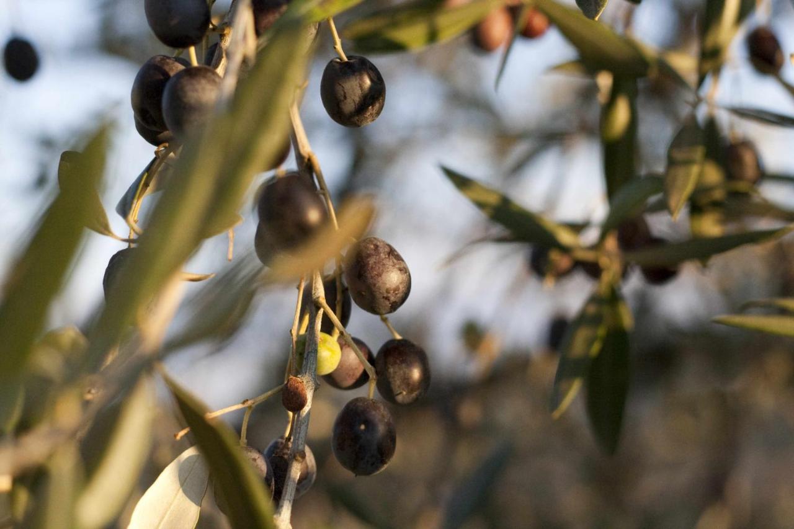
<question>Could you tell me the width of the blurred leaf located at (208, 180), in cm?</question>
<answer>Probably around 1.1 centimeters.</answer>
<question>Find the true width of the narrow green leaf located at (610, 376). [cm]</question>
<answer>Looks like 1.3 centimeters.</answer>
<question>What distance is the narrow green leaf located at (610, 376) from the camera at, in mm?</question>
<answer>Around 378 millimeters.</answer>
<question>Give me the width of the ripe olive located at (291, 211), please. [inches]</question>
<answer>0.6 inches, roughly.</answer>
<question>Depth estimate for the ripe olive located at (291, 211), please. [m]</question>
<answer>Depth: 0.225 meters.</answer>
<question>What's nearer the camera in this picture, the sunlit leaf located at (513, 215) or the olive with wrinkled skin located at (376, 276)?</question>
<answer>The olive with wrinkled skin, by the look of it.</answer>
